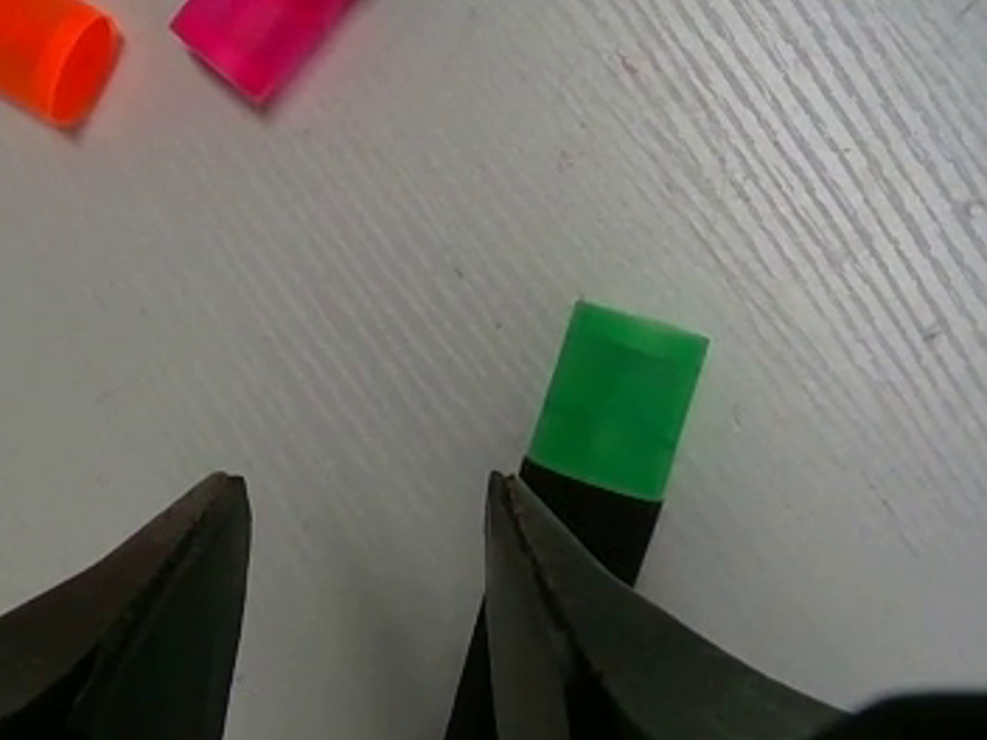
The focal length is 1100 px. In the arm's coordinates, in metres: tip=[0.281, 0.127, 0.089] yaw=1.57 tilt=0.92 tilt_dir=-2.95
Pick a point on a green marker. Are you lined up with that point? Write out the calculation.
Green marker: at (607, 441)
Going straight down, the gripper lands at: (474, 467)
Error right in the image ≈ 0.028 m
Error up in the image ≈ 0.006 m
Image right, in the arm's axes = (cos(yaw), sin(yaw)) = (cos(1.57), sin(1.57)) = (0.001, 1.000)
Image up, in the arm's axes = (-sin(yaw), cos(yaw)) = (-1.000, 0.001)
Move = error right × image right + error up × image up = 0.028 × (0.001, 1.000) + 0.006 × (-1.000, 0.001) = (-0.006, 0.028) m
Goal = tip + move = (0.281, 0.127) + (-0.006, 0.028) = (0.275, 0.155) m
Length of the move = √((-0.006)² + 0.028²) = 0.029 m
Lined up (within 0.02 m)? 0.029 ≥ 0.02, so no
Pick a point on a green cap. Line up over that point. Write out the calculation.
Green cap: at (629, 371)
Going straight down, the gripper lands at: (474, 467)
Error right in the image ≈ 0.032 m
Error up in the image ≈ 0.019 m
Image right, in the arm's axes = (cos(yaw), sin(yaw)) = (cos(1.57), sin(1.57)) = (0.001, 1.000)
Image up, in the arm's axes = (-sin(yaw), cos(yaw)) = (-1.000, 0.001)
Move = error right × image right + error up × image up = 0.032 × (0.001, 1.000) + 0.019 × (-1.000, 0.001) = (-0.019, 0.032) m
Goal = tip + move = (0.281, 0.127) + (-0.019, 0.032) = (0.262, 0.159) m
Length of the move = √((-0.019)² + 0.032²) = 0.037 m
Already lined up (within 0.02 m)? 0.037 ≥ 0.02, so no
